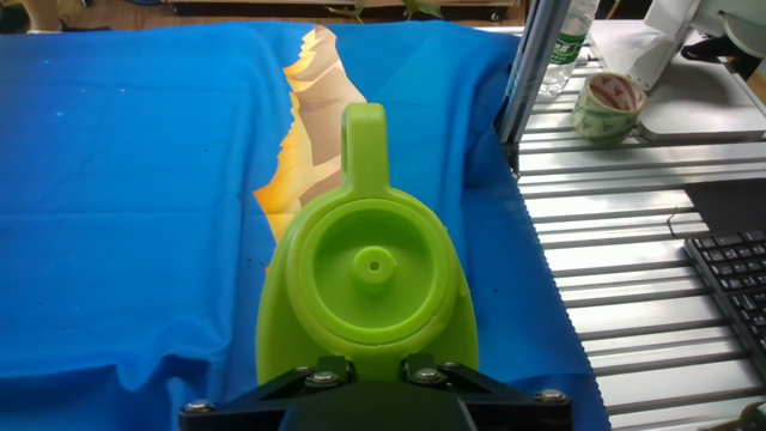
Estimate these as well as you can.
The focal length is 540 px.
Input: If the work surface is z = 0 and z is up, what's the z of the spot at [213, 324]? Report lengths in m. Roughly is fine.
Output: It's 0.03 metres up.
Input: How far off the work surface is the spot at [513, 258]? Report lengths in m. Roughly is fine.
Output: Its height is 0.00 metres.
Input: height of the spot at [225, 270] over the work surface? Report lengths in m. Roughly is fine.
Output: Its height is 0.02 metres.
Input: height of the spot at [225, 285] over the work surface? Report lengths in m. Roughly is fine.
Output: Its height is 0.02 metres.
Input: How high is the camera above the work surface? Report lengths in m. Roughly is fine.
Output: The camera is at 0.53 metres.
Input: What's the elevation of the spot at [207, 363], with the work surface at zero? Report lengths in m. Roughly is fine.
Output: It's 0.04 metres up.
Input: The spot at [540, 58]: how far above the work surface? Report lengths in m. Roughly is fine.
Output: Its height is 0.17 metres.
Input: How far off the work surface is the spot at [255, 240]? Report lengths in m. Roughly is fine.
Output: It's 0.00 metres up.
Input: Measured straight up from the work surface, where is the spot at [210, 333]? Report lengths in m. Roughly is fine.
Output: Its height is 0.03 metres.
